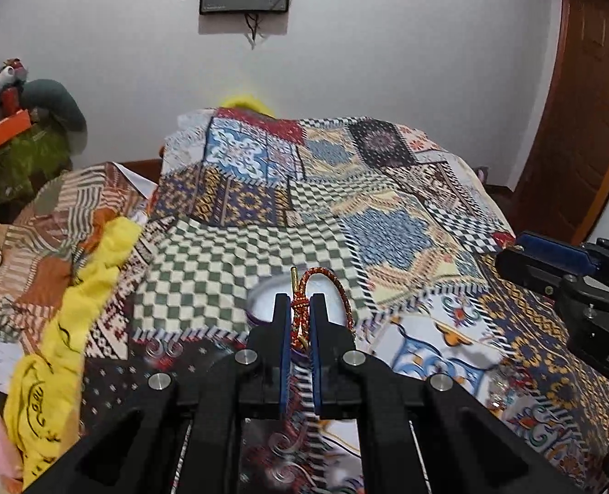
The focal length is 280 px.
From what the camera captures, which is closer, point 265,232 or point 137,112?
point 265,232

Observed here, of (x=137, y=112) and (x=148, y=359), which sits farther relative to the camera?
(x=137, y=112)

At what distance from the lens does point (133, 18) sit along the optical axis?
0.790 m

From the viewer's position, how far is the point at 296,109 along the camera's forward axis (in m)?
1.290

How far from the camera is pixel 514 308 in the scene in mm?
276

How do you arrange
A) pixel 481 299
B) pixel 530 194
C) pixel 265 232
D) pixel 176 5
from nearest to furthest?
1. pixel 481 299
2. pixel 265 232
3. pixel 176 5
4. pixel 530 194

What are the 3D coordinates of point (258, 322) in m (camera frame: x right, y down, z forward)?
(-0.043, 0.070, 0.251)

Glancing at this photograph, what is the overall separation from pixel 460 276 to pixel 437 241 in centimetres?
6.6

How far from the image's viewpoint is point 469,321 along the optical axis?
244 mm

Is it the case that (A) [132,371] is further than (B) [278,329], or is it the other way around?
(A) [132,371]

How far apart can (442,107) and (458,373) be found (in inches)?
64.25

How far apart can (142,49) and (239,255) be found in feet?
4.242

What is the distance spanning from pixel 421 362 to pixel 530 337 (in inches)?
5.94

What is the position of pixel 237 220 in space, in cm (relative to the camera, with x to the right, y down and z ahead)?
(-10.3, -4.0, 42.5)

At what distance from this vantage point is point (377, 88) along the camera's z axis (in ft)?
4.127

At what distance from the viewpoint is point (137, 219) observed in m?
0.528

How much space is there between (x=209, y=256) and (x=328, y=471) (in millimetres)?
259

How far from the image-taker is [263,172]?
20.51 inches

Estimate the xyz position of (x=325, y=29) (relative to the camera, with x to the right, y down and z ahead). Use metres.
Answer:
(0.101, -1.013, 1.019)

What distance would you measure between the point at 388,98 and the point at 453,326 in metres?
1.406

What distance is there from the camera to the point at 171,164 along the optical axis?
49.8 cm

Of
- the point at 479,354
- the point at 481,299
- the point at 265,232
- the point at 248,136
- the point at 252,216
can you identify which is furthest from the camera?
the point at 248,136

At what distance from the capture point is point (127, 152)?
1.247m
